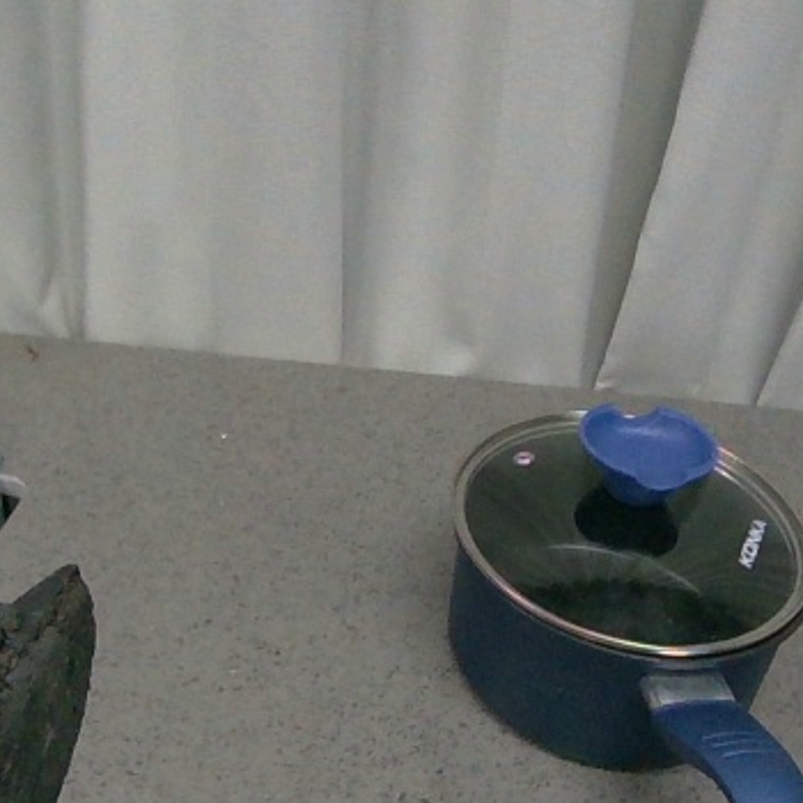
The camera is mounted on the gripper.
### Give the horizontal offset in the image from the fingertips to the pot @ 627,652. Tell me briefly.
Lining my fingers up with the pot @ 627,652 takes a sideways move of 9.0 cm right.

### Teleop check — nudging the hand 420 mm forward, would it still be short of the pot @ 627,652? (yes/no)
no

